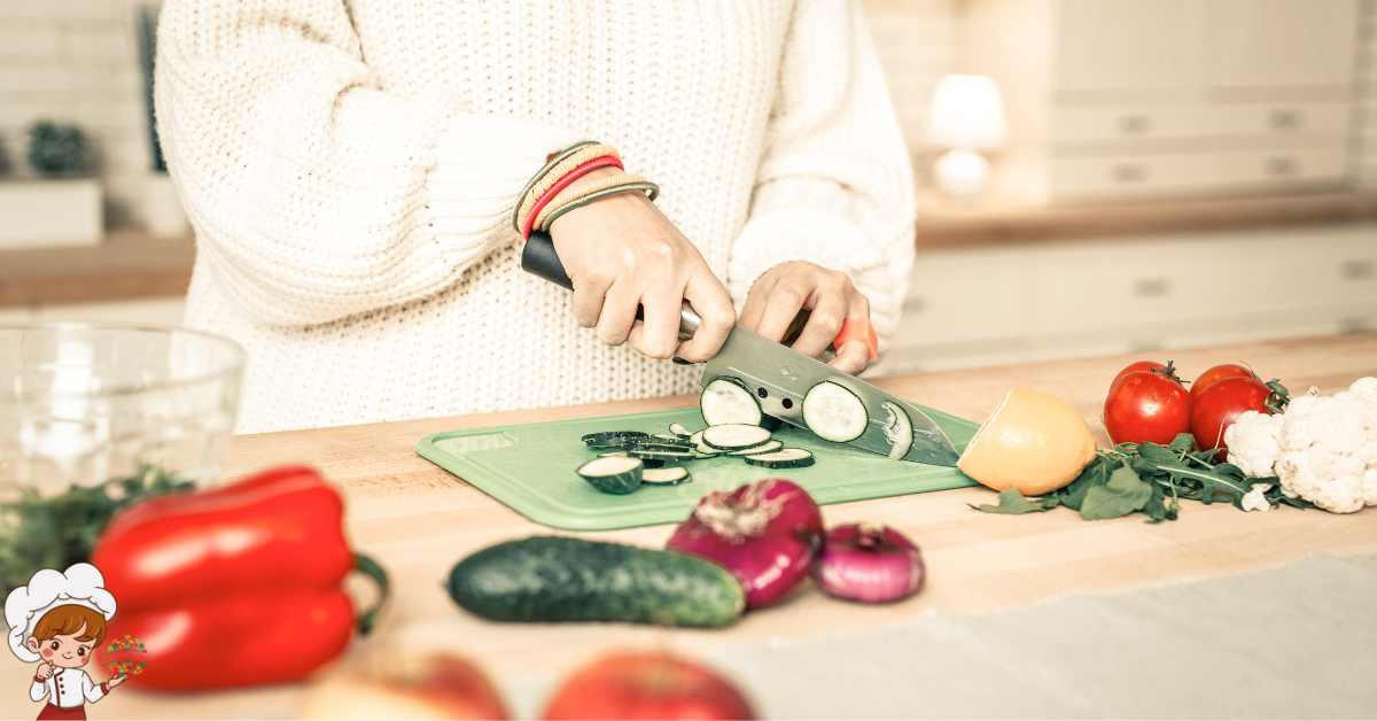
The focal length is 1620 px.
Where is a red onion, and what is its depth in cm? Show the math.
Location: (756, 536)
Opposite edges: (677, 528), (821, 543)
Size in pixels = √((821 - 677)² + (543 - 528)²) = 145 px
True size ≈ 7.4 cm
Depth = focal length · true size / size in pixels = 1620 · 7.4 / 145 = 82.7 cm
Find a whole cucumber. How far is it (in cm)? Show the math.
Location: (594, 583)
Opposite edges: (449, 575), (744, 595)
Size in pixels = √((744 - 449)² + (595 - 575)²) = 296 px
True size ≈ 14.4 cm
Depth = focal length · true size / size in pixels = 1620 · 14.4 / 296 = 78.8 cm
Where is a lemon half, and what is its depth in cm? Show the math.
Location: (1028, 444)
Opposite edges: (956, 465), (1089, 429)
Size in pixels = √((1089 - 956)² + (465 - 429)²) = 138 px
True size ≈ 8.5 cm
Depth = focal length · true size / size in pixels = 1620 · 8.5 / 138 = 99.8 cm
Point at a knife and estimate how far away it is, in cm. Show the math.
Location: (785, 375)
Opposite edges: (524, 252), (955, 458)
Size in pixels = √((955 - 524)² + (458 - 252)²) = 478 px
True size ≈ 33.5 cm
Depth = focal length · true size / size in pixels = 1620 · 33.5 / 478 = 113.5 cm
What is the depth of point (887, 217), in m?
1.437
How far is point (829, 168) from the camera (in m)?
1.423
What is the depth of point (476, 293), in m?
1.274
